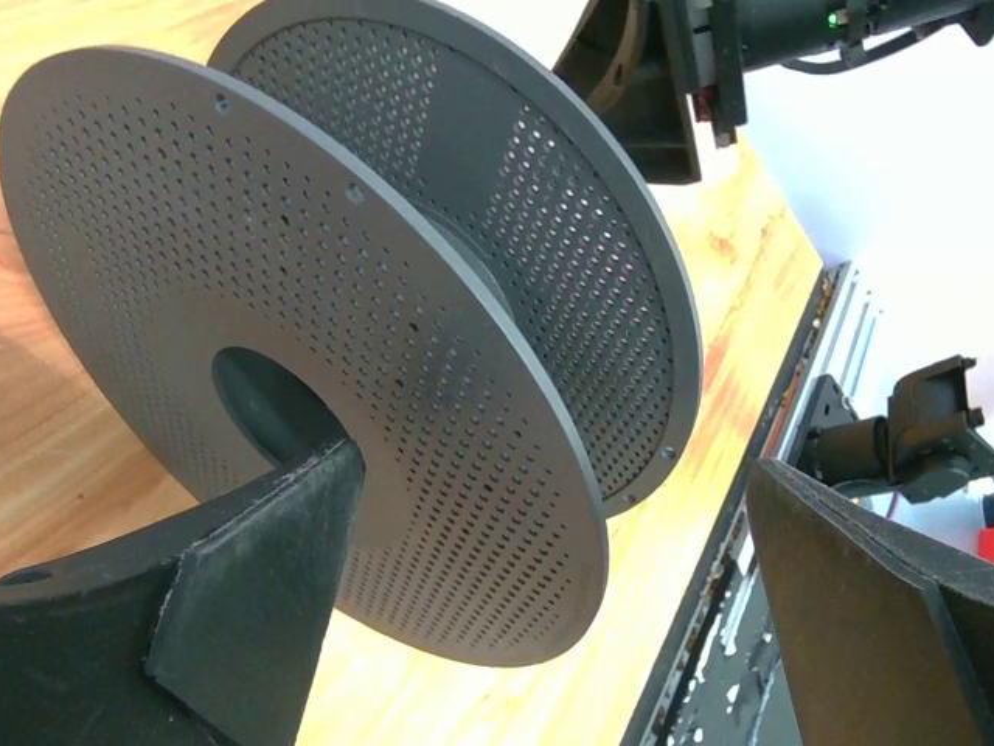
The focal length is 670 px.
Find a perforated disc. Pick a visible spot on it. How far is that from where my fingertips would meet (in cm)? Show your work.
Where the fingertips would meet: at (552, 463), depth ~ 14.9 cm
Perforated disc: at (221, 241), depth ~ 14.2 cm
Forward = object depth - fingertip depth = 14.2 - 14.9 = -0.7 cm
Right of the fingertips ~ -7.1 cm
Down from the fingertips ~ -4.8 cm
Total distance = sqrt(forward**2 + right**2 + down**2) = sqrt((-0.7)**2 + (-7.1)**2 + (-4.8)**2) = 8.6 cm
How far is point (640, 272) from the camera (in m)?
0.17
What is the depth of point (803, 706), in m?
0.11
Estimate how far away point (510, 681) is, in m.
0.33
